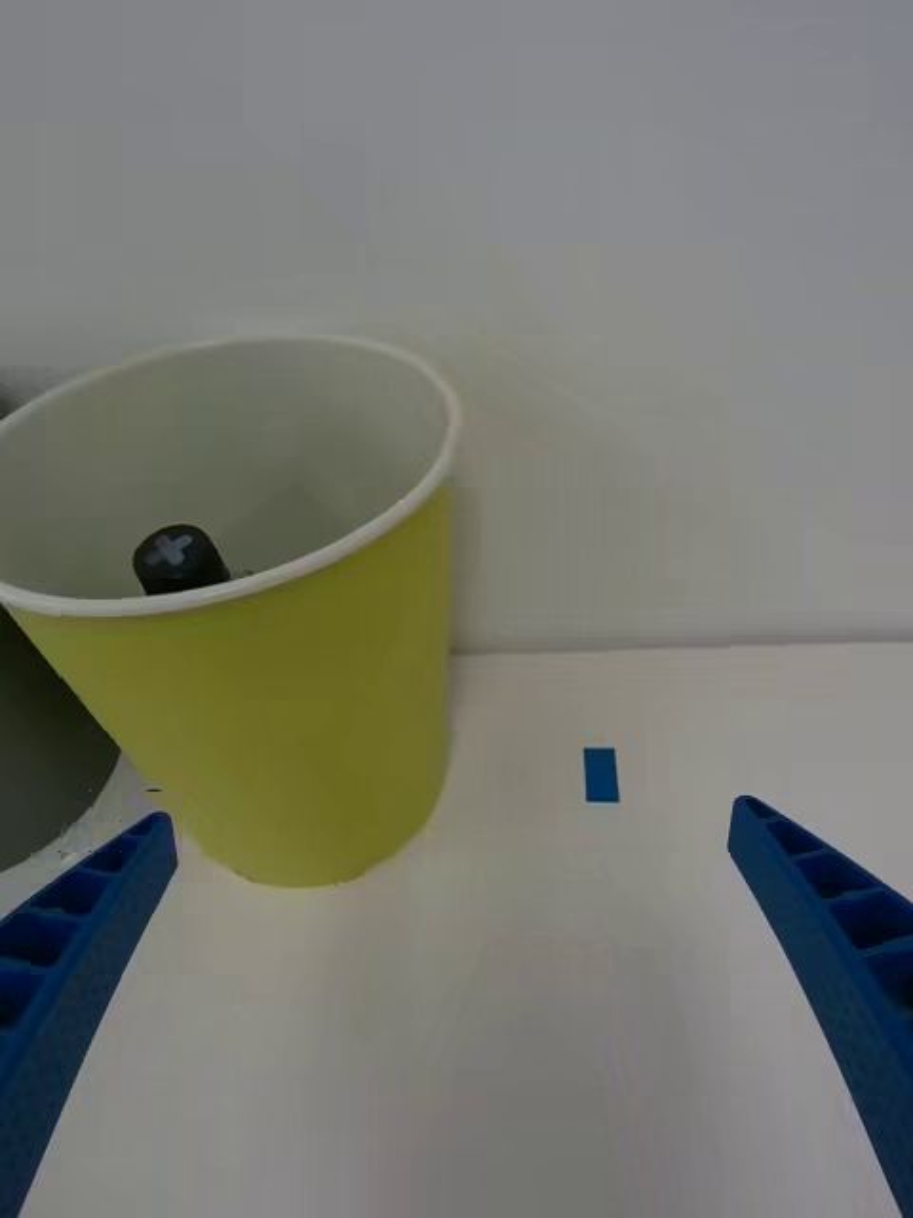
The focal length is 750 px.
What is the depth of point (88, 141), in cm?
31.4
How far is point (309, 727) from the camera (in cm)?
29.8
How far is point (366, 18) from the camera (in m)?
0.280
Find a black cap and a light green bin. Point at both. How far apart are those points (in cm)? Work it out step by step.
Black cap: at (175, 558), depth ~ 28.1 cm
Light green bin: at (286, 667), depth ~ 26.6 cm
Offset across the image ~ 6.0 cm
Depth offset = 28.1 - 26.6 = 1.5 cm
Total distance = sqrt(offset across the image**2 + depth offset**2) = sqrt(6.0**2 + 1.5**2) = 6.2 cm
